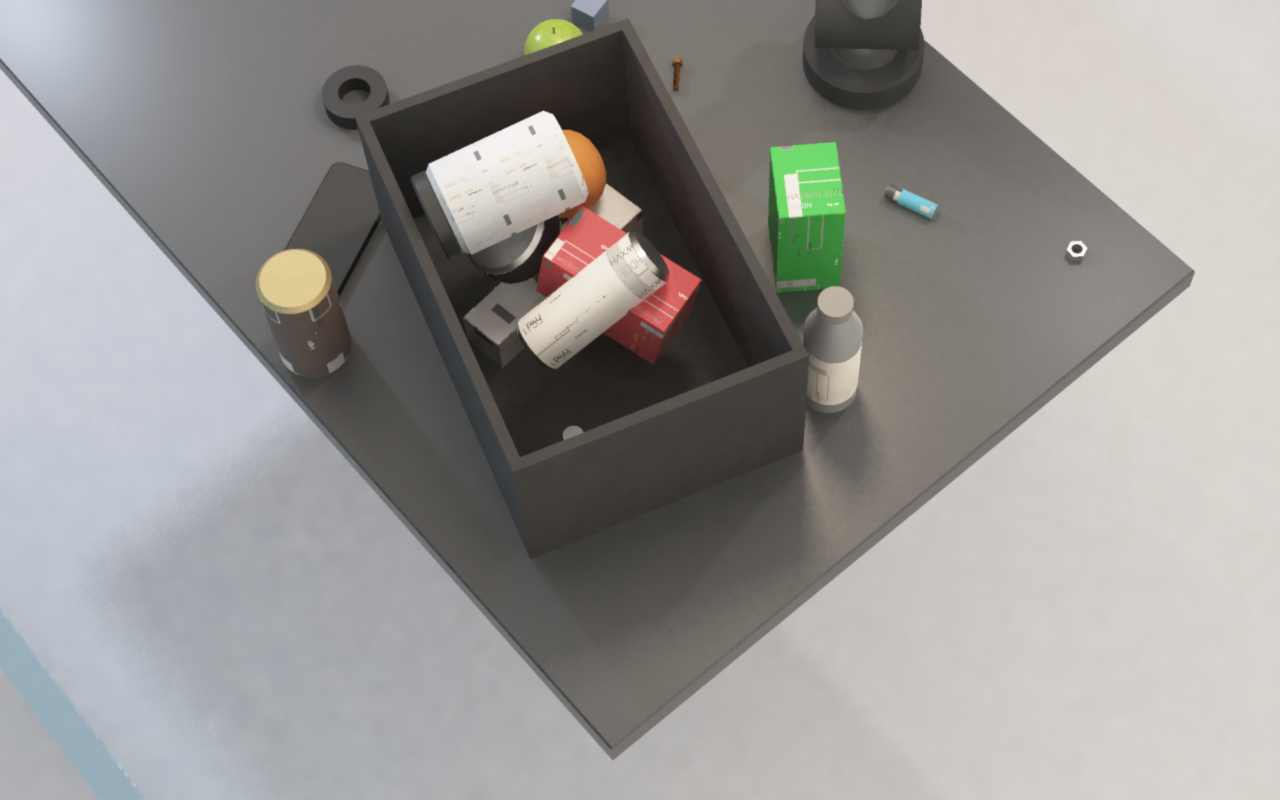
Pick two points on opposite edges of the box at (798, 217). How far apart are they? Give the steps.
Real size ~ 7.1 cm
Opposite edges: (768, 220), (845, 214)
Size in the image = sqrt((845 - 768)**2 + (220 - 214)**2) = 77 px
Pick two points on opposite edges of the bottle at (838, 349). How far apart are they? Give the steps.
Real size ~ 4.6 cm
Opposite edges: (806, 349), (860, 349)
Size in the image = 860 - 806 = 54 px
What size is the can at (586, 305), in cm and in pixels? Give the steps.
Real size ~ 14.0 cm
Opposite edges: (528, 351), (656, 250)
Size in the image = sqrt((656 - 528)**2 + (351 - 250)**2) = 163 px
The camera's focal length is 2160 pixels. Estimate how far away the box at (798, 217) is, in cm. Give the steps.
Distance = focal length * real size / size in the image = 2160 * 7.1 / 77 = 199.2 cm
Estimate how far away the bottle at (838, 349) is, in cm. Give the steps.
Distance = focal length * real size / size in the image = 2160 * 4.6 / 54 = 184.0 cm
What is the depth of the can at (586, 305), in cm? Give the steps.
Distance = focal length * real size / size in the image = 2160 * 14.0 / 163 = 185.5 cm
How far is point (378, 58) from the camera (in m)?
2.131
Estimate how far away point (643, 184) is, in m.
2.045
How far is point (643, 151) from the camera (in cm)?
203.3
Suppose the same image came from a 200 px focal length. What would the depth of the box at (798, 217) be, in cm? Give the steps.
Distance = focal length * real size / size in the image = 200 * 7.1 / 77 = 18.4 cm
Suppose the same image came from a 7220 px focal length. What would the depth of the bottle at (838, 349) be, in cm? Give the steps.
Distance = focal length * real size / size in the image = 7220 * 4.6 / 54 = 615.0 cm
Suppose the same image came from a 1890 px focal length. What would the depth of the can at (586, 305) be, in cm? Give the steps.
Distance = focal length * real size / size in the image = 1890 * 14.0 / 163 = 162.3 cm
